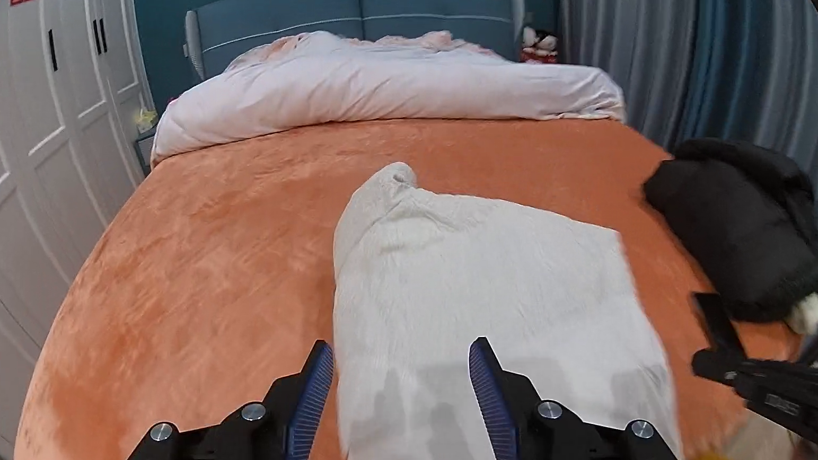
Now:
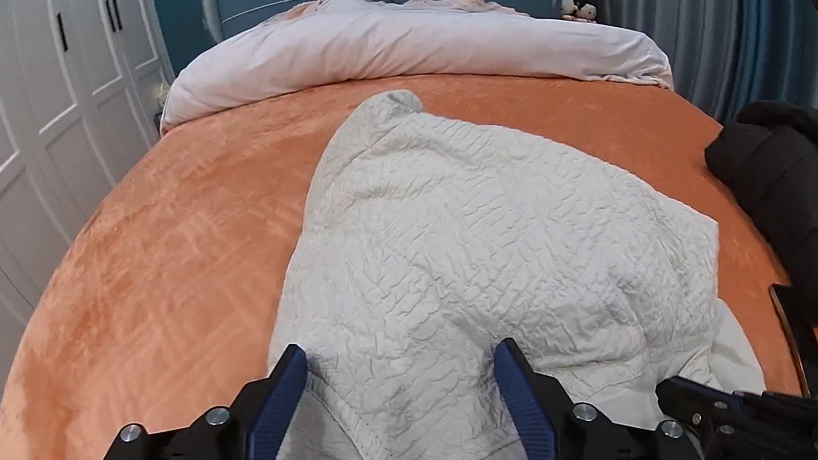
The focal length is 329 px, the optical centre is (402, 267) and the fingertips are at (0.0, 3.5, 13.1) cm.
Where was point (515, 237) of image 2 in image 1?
[489, 278]
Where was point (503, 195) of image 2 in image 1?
[477, 248]
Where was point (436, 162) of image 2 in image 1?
[430, 226]
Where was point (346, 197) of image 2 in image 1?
[375, 251]
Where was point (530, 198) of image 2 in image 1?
[496, 250]
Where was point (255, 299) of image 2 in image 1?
[292, 321]
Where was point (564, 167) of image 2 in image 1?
[520, 224]
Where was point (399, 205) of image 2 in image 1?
[411, 256]
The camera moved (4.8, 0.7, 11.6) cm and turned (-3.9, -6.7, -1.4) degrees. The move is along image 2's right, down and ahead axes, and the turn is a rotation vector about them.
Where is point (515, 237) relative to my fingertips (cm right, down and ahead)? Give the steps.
Match in image 1: (489, 278)
Lens distortion: too large to triangulate
Depth by eye: about 13.4 cm
Right of the camera: about 4.8 cm
Down from the camera: about -1.3 cm
Offset = (right, down, depth) - fingertips = (4.8, -1.3, 13.4) - (0.0, 3.5, 13.1) = (4.8, -4.8, 0.3) cm
Would the fingertips close on that exact spot? no
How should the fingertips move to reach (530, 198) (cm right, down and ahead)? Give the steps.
Match in image 1: (496, 250)
Lens distortion: too large to triangulate
Depth by eye: about 14.3 cm
Right of the camera: about 6.0 cm
Down from the camera: about -3.2 cm
Offset = (right, down, depth) - fingertips = (6.0, -3.2, 14.3) - (0.0, 3.5, 13.1) = (6.0, -6.7, 1.2) cm
Would the fingertips close on that exact spot? no
